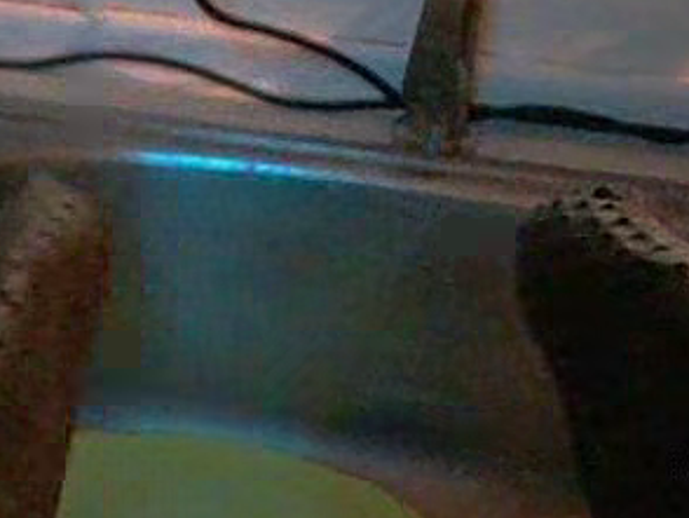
Query: camera to pixel (165, 127) distance pls
Measure in millimetres. No need to be exact. Just the number.
Result: 476
Query: depth check: pixel (659, 446) vs pixel (153, 200), which is farther
Result: pixel (153, 200)
Query: Find the depth of pixel (462, 216). Measure in millimetres. No need to be exact. Just the number.
Result: 457
Query: how far pixel (165, 127) from pixel (659, 446)
Measure in millimetres. No need to be exact. Just the number.
Result: 424
Query: Checking: how far is pixel (221, 212) from my camera right now? Measure in millimetres. No need to be exact. Just the number.
Result: 464
